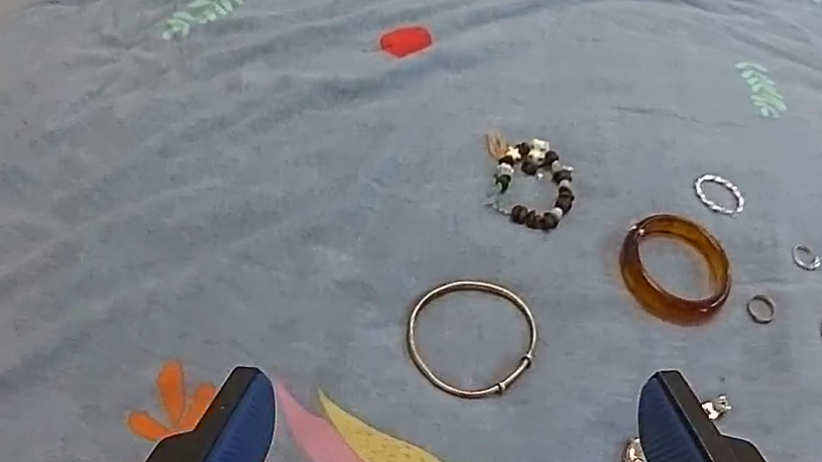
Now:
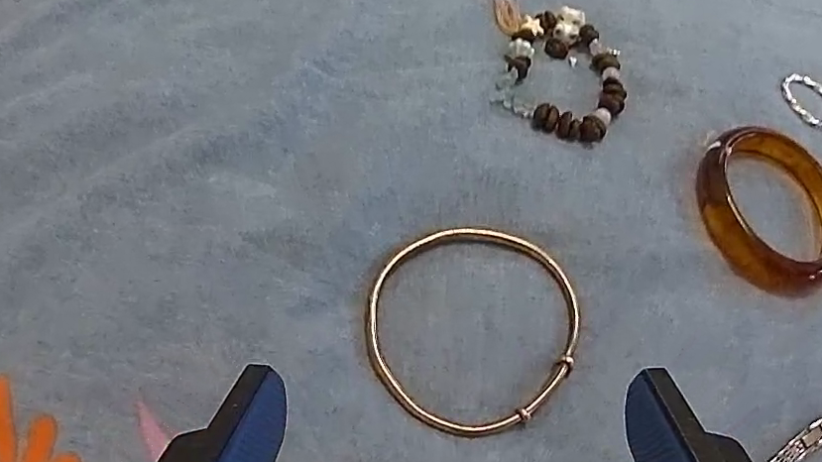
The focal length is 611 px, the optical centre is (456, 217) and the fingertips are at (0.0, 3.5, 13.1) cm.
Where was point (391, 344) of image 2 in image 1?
[422, 345]
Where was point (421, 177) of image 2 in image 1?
[440, 251]
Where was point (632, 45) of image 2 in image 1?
[582, 162]
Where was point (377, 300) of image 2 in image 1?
[414, 321]
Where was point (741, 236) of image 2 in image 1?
[647, 287]
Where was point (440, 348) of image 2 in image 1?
[451, 348]
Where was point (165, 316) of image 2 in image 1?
[289, 328]
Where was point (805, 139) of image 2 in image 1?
[706, 221]
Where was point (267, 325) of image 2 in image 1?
[351, 334]
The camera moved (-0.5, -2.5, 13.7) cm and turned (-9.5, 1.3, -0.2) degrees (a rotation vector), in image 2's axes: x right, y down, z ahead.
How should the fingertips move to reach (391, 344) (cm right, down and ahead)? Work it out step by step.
In image 1: (422, 345)
Lens distortion: small
Without the rotation = (422, 345) rotated by (9.5, -1.3, 0.2) degrees = (409, 242)
Shift in y = 242 - 344 = -102 px
Pixels from centre = 242 - 217 = 25 px
Depth = (focal length * move down - pixels from centre * move ahead) / shift = (611 * (-2.5) - 25 * 13.7) / (-102) = (-1527.5 - 342.5) / (-102) = -1870 / (-102) = 18.3 cm
Right of the camera = (x - centre x) * depth / focal length = (391 - 456) * 18.3 / 611 = -1.9 cm
Down from the camera = (y - centre y) * depth / focal length = (344 - 217) * 18.3 / 611 = 3.8 cm
Offset = (right, down, depth) - fingertips = (-1.9, 3.8, 18.3) - (0.0, 3.5, 13.1) = (-1.9, 0.3, 5.2) cm
Would the fingertips close on that exact spot? no
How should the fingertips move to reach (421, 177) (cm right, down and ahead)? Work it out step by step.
In image 1: (440, 251)
Lens distortion: small
Without the rotation = (440, 251) rotated by (9.5, -1.3, 0.2) degrees = (426, 149)
Shift in y = 149 - 177 = -28 px
Pixels from centre = 149 - 217 = -68 px
Depth = (focal length * move down - pixels from centre * move ahead) / shift = (611 * (-2.5) - (-68) * 13.7) / (-28) = (-1527.5 - (-931.6)) / (-28) = -595.9 / (-28) = 21.3 cm
Right of the camera = (x - centre x) * depth / focal length = (421 - 456) * 21.3 / 611 = -1.2 cm
Down from the camera = (y - centre y) * depth / focal length = (177 - 217) * 21.3 / 611 = -1.4 cm
Offset = (right, down, depth) - fingertips = (-1.2, -1.4, 21.3) - (0.0, 3.5, 13.1) = (-1.2, -4.9, 8.2) cm
Would the fingertips close on that exact spot? no
